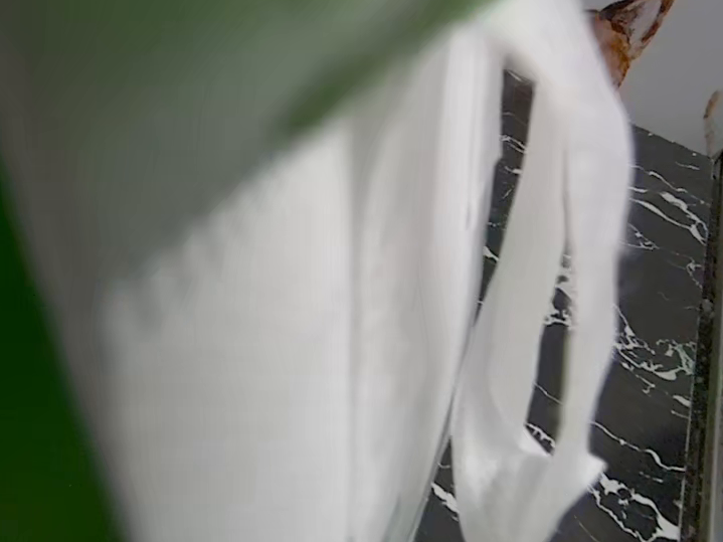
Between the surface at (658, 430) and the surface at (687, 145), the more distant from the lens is the surface at (687, 145).
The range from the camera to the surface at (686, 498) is 348 mm.
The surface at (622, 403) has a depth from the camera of 381 mm.
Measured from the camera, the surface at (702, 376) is 416 mm away.
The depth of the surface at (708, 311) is 462 mm.
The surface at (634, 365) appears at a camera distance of 406 mm.
